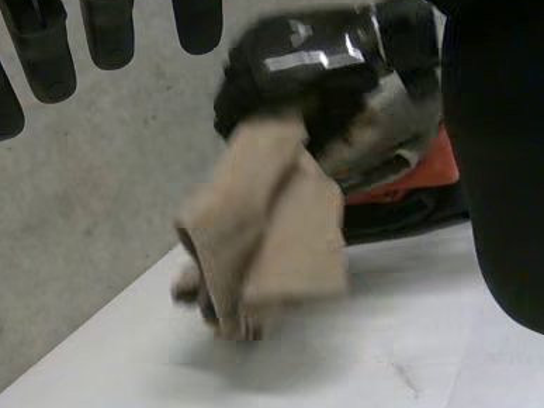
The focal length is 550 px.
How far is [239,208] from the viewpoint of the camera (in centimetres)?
44.9

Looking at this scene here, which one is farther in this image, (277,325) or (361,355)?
(277,325)

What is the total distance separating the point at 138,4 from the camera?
3.166 ft

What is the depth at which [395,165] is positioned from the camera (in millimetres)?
590

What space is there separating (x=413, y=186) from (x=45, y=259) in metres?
0.489

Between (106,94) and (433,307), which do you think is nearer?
(433,307)

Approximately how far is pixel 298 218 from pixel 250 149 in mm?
71

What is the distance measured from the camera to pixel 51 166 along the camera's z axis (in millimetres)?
768

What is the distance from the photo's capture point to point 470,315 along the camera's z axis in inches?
17.98

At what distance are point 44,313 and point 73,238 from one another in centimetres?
11.9

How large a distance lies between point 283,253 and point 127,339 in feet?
0.979

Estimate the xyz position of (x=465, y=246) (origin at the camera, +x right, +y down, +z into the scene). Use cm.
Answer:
(19.1, 4.4, 56.6)

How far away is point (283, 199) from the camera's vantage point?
0.469m

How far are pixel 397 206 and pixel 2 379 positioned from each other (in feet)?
1.731

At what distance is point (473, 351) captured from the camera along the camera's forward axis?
16.31 inches

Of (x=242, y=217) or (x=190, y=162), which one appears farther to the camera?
(x=190, y=162)

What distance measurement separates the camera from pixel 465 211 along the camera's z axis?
614 mm

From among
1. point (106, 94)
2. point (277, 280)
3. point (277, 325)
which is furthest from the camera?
point (106, 94)

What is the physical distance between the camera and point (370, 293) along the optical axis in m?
0.546

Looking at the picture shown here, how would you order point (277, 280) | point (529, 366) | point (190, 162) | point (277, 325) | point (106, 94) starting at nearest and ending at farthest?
point (529, 366), point (277, 280), point (277, 325), point (106, 94), point (190, 162)

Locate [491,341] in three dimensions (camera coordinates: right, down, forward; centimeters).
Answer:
(16.2, 10.2, 41.8)

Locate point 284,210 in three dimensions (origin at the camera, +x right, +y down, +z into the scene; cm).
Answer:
(1.0, 0.6, 46.5)

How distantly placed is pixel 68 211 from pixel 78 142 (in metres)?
0.108
